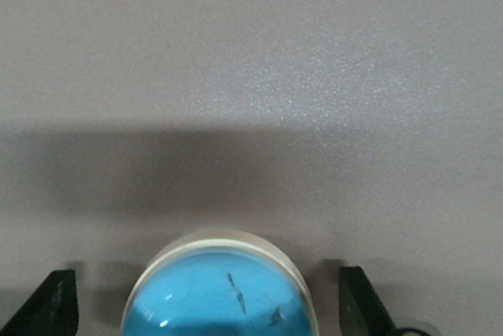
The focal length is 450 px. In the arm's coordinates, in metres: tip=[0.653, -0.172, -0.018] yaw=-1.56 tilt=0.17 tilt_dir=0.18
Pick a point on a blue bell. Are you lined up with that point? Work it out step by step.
Blue bell: at (218, 326)
Where the gripper would land: (207, 276)
Gap right in the picture ≈ 0.007 m
Gap up in the picture ≈ 0.001 m
Picture right, in the arm's axes = (cos(yaw), sin(yaw)) = (cos(-1.56), sin(-1.56)) = (0.011, -1.000)
Picture up, in the arm's axes = (-sin(yaw), cos(yaw)) = (1.000, 0.011)
Move = gap right · picture right + gap up · picture up = 0.007 · (0.011, -1.000) + 0.001 · (1.000, 0.011) = (0.001, -0.007) m
Target = tip + move = (0.653, -0.172) + (0.001, -0.007) = (0.654, -0.179) m
Length of the move = √(0.001² + (-0.007)²) = 0.007 m
Lined up (within 0.02 m)? 0.007 < 0.02, so yes
